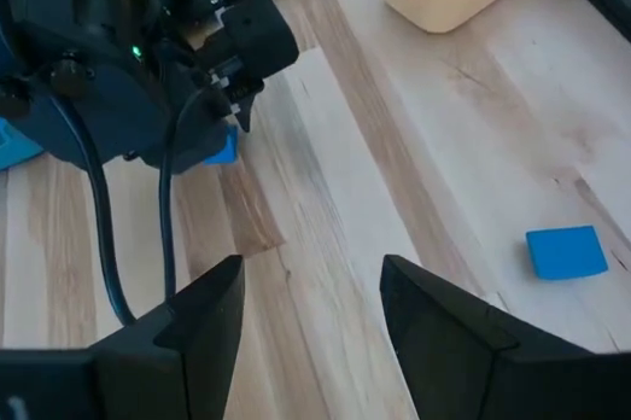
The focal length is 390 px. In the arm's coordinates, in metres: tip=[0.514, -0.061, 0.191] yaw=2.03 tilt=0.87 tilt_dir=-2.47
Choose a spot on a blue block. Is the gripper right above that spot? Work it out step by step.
Blue block: at (566, 250)
Where the gripper would land: (359, 358)
Gap right in the picture ≈ 0.138 m
Gap up in the picture ≈ 0.059 m
Picture right, in the arm's axes = (cos(yaw), sin(yaw)) = (cos(2.03), sin(2.03)) = (-0.443, 0.896)
Picture up, in the arm's axes = (-sin(yaw), cos(yaw)) = (-0.896, -0.443)
Move = gap right × picture right + gap up × picture up = 0.138 × (-0.443, 0.896) + 0.059 × (-0.896, -0.443) = (-0.114, 0.098) m
Target = tip + move = (0.514, -0.061) + (-0.114, 0.098) = (0.400, 0.037) m
Distance to move = √((-0.114)² + 0.098²) = 0.150 m
Lined up (within 0.02 m)? 0.150 ≥ 0.02, so no
